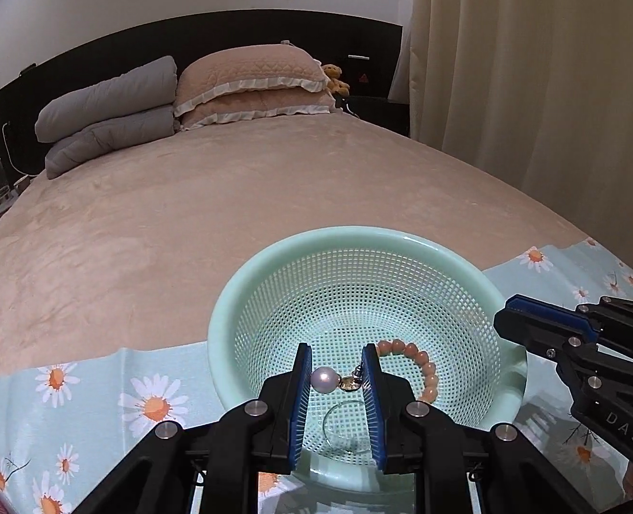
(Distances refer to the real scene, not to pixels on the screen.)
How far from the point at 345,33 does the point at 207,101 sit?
3.202ft

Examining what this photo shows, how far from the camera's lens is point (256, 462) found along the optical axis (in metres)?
0.062

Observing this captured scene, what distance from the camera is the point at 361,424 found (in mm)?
189

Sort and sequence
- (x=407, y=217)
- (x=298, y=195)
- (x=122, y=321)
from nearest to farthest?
1. (x=122, y=321)
2. (x=407, y=217)
3. (x=298, y=195)

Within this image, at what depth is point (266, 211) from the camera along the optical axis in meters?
0.434

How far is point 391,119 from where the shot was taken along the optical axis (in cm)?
151.9

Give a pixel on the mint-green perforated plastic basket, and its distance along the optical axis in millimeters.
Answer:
(259, 303), 220 millimeters

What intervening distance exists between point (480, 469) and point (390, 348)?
0.184 m

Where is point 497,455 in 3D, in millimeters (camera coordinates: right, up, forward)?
(45, -49, 51)

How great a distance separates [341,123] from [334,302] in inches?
34.53

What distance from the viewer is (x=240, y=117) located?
1.113 meters

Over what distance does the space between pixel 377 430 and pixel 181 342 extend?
22.1 cm

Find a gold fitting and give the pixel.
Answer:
(349,384)

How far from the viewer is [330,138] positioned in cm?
79.7

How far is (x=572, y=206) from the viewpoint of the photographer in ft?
2.582

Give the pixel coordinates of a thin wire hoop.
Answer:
(343,426)

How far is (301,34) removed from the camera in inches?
51.35

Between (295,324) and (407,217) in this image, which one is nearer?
(295,324)

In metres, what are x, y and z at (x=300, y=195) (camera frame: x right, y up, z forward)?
(-0.027, 0.102, 0.483)

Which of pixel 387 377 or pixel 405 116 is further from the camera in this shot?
pixel 405 116

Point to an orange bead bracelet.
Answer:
[419,358]
